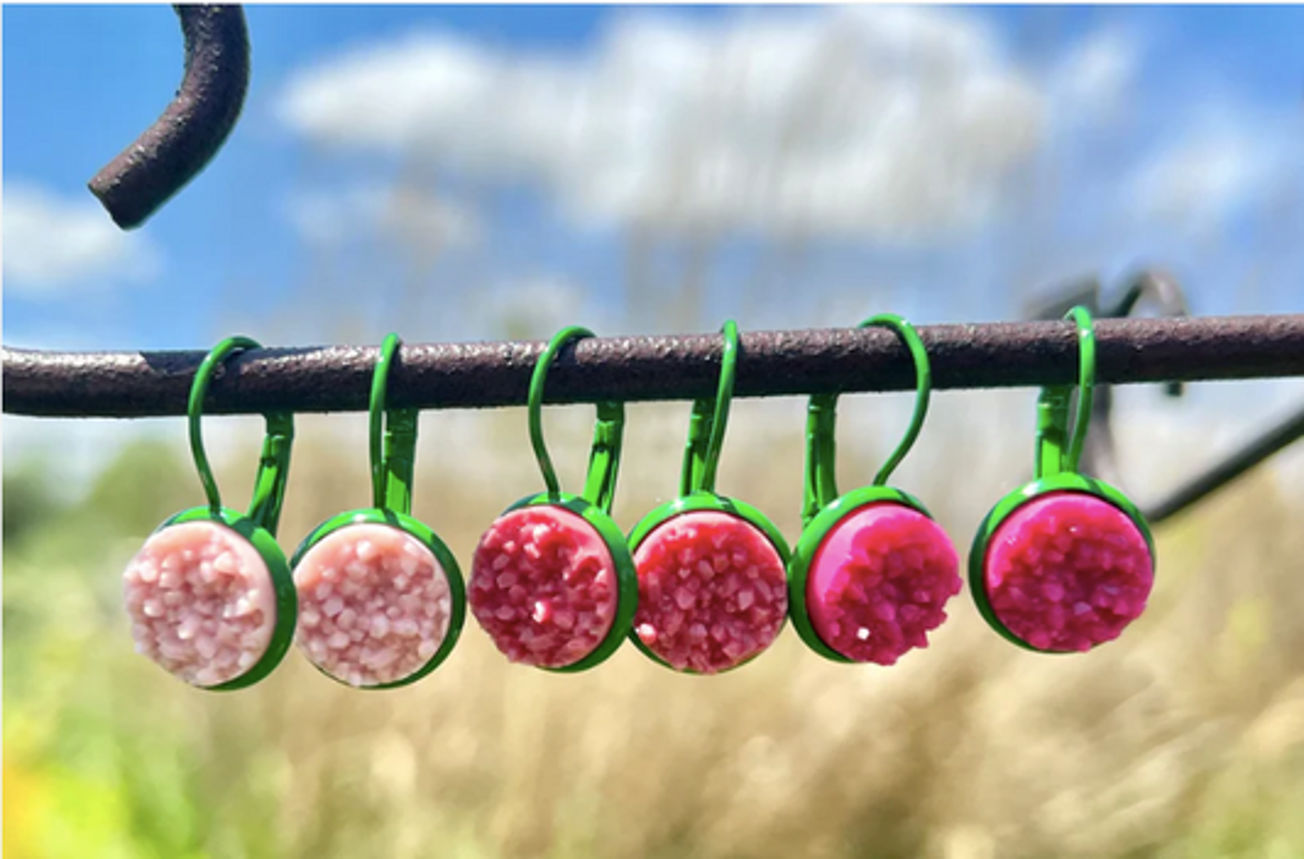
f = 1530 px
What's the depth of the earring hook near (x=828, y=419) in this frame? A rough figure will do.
11 cm
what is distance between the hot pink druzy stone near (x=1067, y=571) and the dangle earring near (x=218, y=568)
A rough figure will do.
6 cm
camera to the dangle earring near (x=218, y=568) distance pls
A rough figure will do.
10 cm
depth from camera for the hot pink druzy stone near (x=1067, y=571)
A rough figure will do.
11 cm
